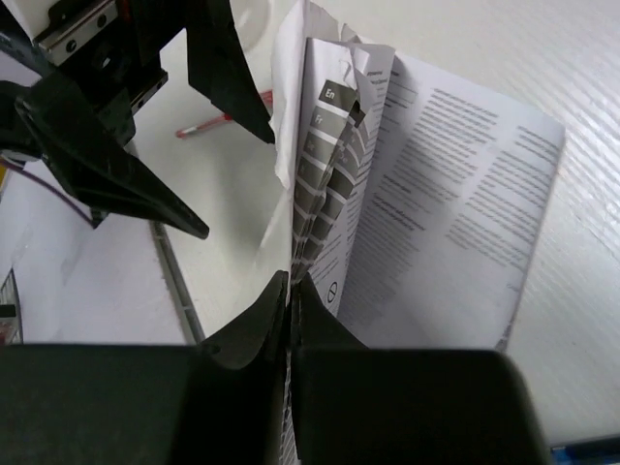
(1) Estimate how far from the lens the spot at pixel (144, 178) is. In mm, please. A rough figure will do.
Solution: about 203 mm
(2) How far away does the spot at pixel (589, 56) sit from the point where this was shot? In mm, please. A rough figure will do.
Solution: about 183 mm
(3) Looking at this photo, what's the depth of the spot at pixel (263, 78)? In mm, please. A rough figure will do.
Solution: about 333 mm
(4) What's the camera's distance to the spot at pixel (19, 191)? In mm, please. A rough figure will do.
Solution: about 813 mm
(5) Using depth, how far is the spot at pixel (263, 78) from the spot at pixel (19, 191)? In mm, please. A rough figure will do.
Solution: about 761 mm
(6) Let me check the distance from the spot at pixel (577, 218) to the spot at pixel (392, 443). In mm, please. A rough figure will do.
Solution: about 197 mm
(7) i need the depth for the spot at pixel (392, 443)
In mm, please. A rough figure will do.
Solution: about 29 mm
